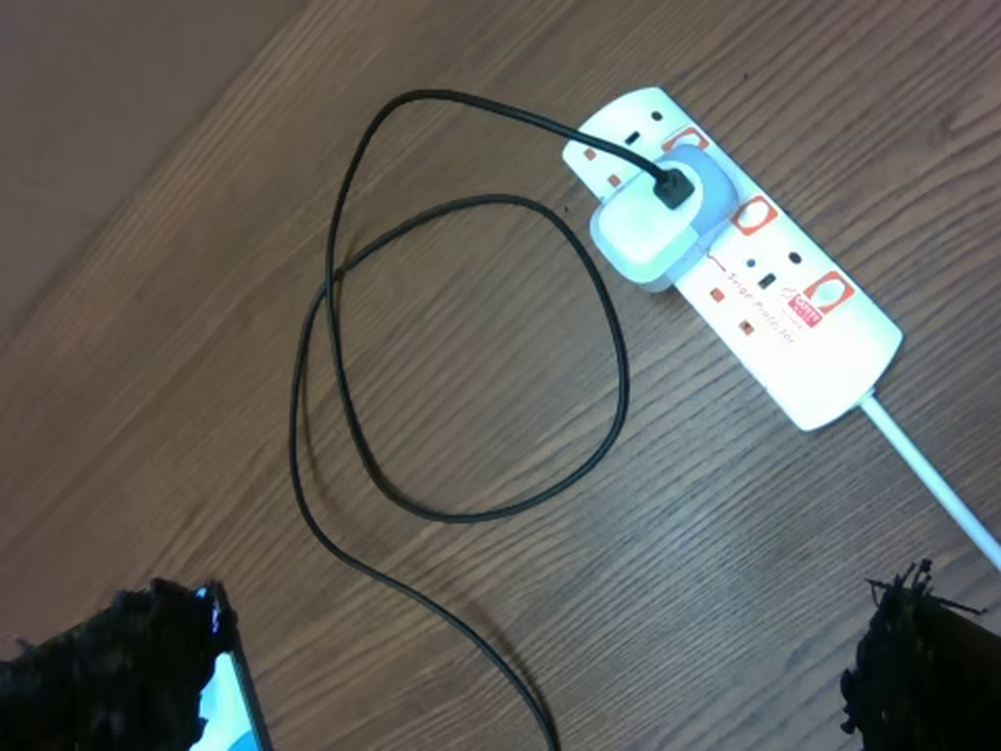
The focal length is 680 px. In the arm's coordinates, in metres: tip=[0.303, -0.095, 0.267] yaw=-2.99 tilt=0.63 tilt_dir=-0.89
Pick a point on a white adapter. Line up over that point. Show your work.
White adapter: pixel (645, 230)
Spot straight below the gripper: (730, 494)
Gap right in the picture ~ -0.033 m
Gap up in the picture ~ 0.129 m
Picture right, in the arm's axes = (cos(yaw), sin(yaw)) = (cos(-2.99), sin(-2.99)) = (-0.989, -0.151)
Picture up, in the arm's axes = (-sin(yaw), cos(yaw)) = (0.151, -0.989)
Move = gap right * picture right + gap up * picture up = -0.033 * (-0.989, -0.151) + 0.129 * (0.151, -0.989) = (0.052, -0.123) m
Target = tip + move = (0.303, -0.095) + (0.052, -0.123) = (0.355, -0.218) m
Length of the move = sqrt(0.052**2 + (-0.123)**2) = 0.134 m
Lined up to begin with (within 0.02 m)? 0.134 >= 0.02, so no
